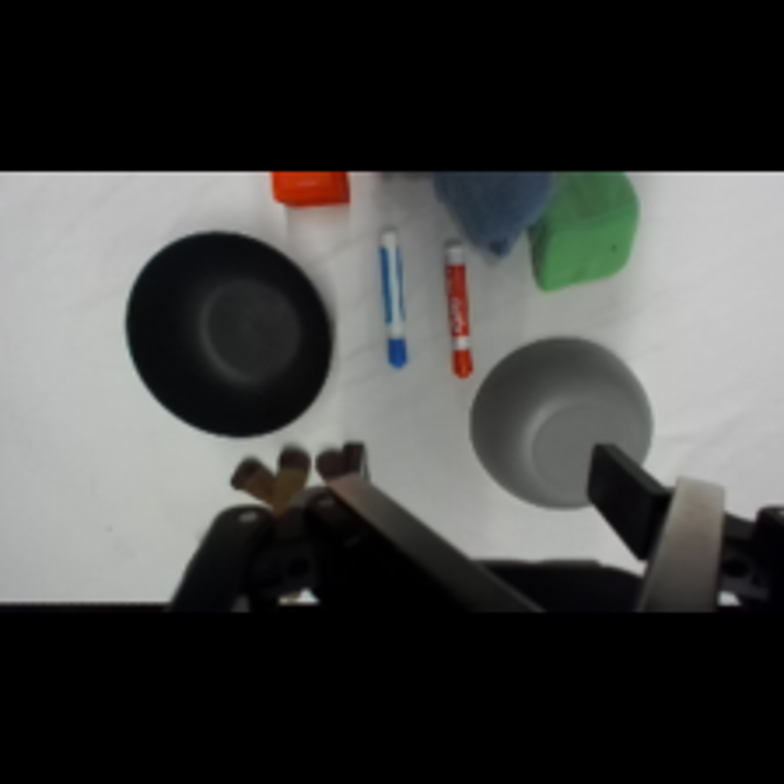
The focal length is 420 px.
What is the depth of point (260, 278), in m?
0.41
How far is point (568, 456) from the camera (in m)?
0.38
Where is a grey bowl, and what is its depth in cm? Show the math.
Position in the image: (561, 421)
Edge pixels: (491, 475), (624, 367)
Size in the image = sqrt((624 - 491)**2 + (475 - 367)**2) = 171 px
Real size ~ 16.2 cm
Depth = focal length * real size / size in the image = 420 * 16.2 / 171 = 39.8 cm
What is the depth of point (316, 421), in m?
0.45
